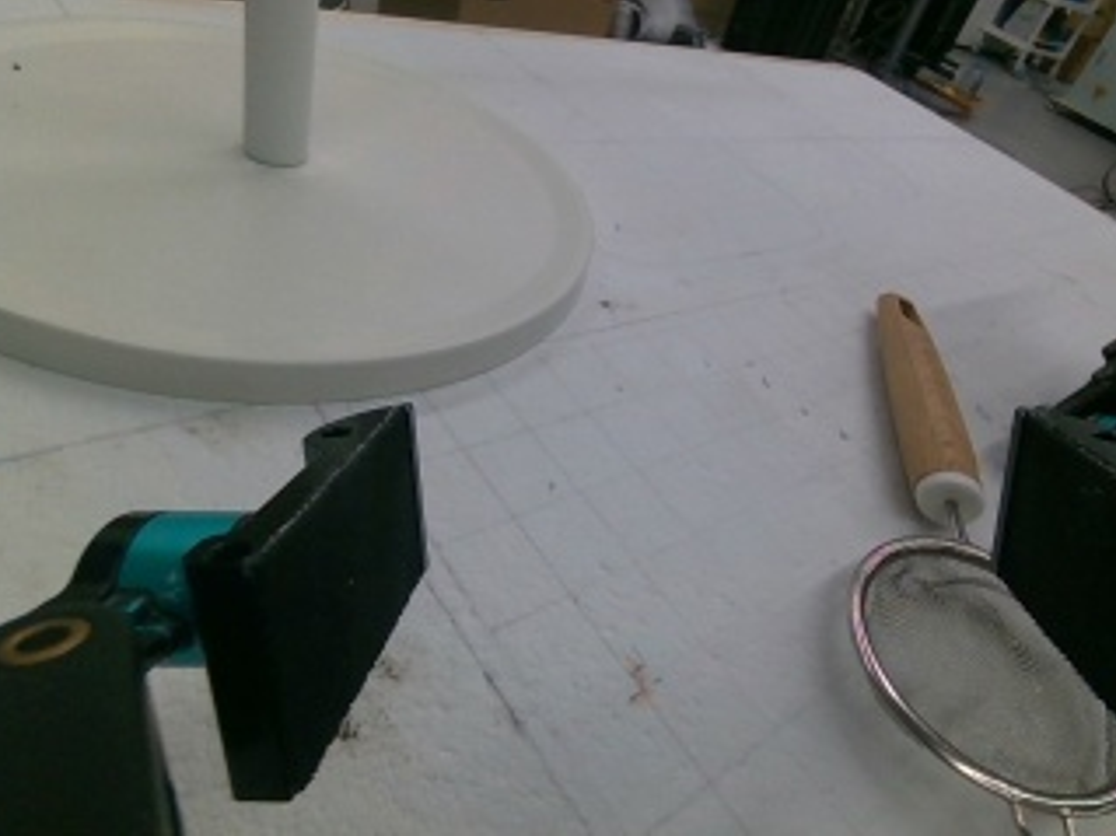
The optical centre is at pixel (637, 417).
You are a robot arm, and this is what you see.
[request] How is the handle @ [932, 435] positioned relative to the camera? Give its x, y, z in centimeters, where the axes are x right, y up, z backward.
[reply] [9.0, -0.6, -23.2]
